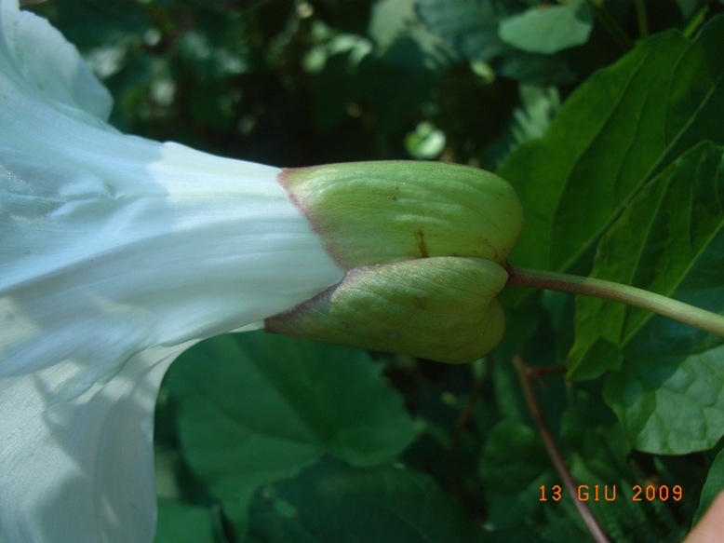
Judging by eye, the blurred leaf seen at <279, 411> is 7 inches from the camera.
